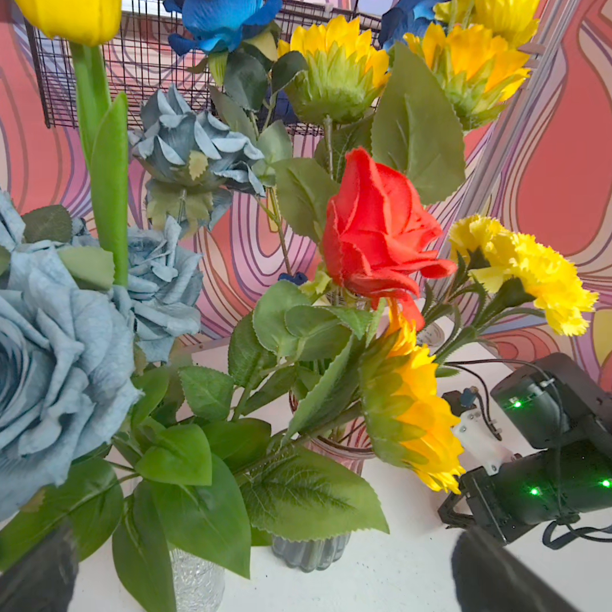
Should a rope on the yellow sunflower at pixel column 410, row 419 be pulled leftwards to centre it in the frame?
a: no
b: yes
b
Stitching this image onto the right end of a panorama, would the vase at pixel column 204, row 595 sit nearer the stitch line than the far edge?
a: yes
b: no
a
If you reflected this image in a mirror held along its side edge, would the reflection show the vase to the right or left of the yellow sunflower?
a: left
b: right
b
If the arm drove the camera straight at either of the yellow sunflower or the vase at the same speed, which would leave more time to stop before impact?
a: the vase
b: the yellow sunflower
a
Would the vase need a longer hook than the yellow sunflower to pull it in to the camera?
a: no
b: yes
b
